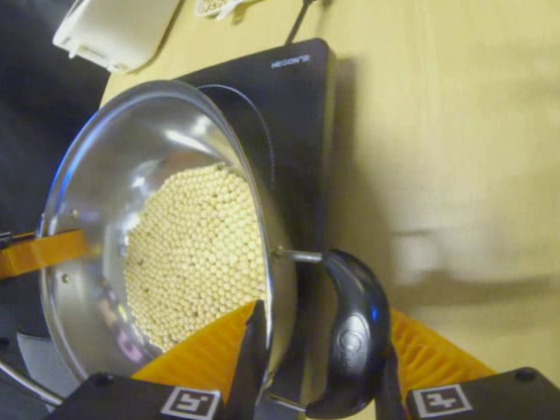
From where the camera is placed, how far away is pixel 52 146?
0.646 meters

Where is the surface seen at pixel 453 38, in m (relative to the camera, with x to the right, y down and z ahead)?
(0.145, -0.161, 0.207)

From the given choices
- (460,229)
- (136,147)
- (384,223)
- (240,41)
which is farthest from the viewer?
(240,41)

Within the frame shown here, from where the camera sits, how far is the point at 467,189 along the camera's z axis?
0.199 metres

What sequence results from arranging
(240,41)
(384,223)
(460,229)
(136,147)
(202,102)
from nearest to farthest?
(202,102)
(460,229)
(384,223)
(136,147)
(240,41)

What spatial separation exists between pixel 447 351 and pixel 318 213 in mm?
132

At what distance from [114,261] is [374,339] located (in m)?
0.281

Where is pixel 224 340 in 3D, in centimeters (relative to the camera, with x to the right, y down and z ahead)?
(-2.3, 5.9, 11.7)

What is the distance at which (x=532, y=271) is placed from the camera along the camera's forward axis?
16.6cm

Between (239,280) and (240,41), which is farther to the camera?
(240,41)

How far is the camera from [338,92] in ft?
0.871

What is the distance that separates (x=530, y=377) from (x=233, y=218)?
20.0 centimetres

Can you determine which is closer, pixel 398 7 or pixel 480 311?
pixel 480 311

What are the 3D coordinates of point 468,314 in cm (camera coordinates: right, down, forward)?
(12.9, 8.8, 18.9)

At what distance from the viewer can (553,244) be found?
0.159 meters

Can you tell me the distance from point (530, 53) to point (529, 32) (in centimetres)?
2.5

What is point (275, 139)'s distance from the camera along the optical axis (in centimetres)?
23.1

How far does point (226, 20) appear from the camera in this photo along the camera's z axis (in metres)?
0.368

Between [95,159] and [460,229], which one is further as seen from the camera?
[95,159]

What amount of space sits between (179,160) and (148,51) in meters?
0.324

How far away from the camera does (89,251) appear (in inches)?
11.69

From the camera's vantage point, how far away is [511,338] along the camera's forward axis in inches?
6.59

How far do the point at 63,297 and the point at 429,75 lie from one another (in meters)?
0.420
